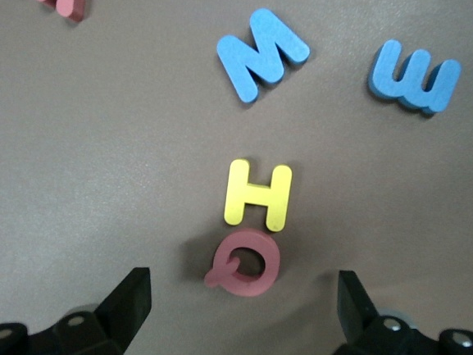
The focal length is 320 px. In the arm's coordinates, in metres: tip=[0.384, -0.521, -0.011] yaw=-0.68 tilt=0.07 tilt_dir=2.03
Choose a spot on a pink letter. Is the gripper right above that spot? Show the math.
Pink letter: at (223, 275)
Spot straight below the gripper: (244, 286)
Gap right in the image ≈ -0.009 m
Gap up in the image ≈ 0.009 m
Image right, in the arm's axes = (cos(yaw), sin(yaw)) = (cos(-0.68), sin(-0.68)) = (0.778, -0.629)
Image up, in the arm's axes = (-sin(yaw), cos(yaw)) = (0.629, 0.778)
Move = gap right × image right + gap up × image up = -0.009 × (0.778, -0.629) + 0.009 × (0.629, 0.778) = (-0.001, 0.013) m
Target = tip + move = (0.384, -0.521) + (-0.001, 0.013) = (0.383, -0.508) m
Length of the move = √((-0.001)² + 0.013²) = 0.013 m
Lined up (within 0.02 m)? 0.013 < 0.02, so yes
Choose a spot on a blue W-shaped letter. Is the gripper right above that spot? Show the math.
Blue W-shaped letter: at (272, 34)
Spot straight below the gripper: (244, 286)
Gap right in the image ≈ 0.018 m
Gap up in the image ≈ 0.123 m
Image right, in the arm's axes = (cos(yaw), sin(yaw)) = (cos(-0.68), sin(-0.68)) = (0.778, -0.629)
Image up, in the arm's axes = (-sin(yaw), cos(yaw)) = (0.629, 0.778)
Move = gap right × image right + gap up × image up = 0.018 × (0.778, -0.629) + 0.123 × (0.629, 0.778) = (0.091, 0.084) m
Target = tip + move = (0.384, -0.521) + (0.091, 0.084) = (0.475, -0.437) m
Length of the move = √(0.091² + 0.084²) = 0.124 m
Lined up (within 0.02 m)? 0.124 ≥ 0.02, so no
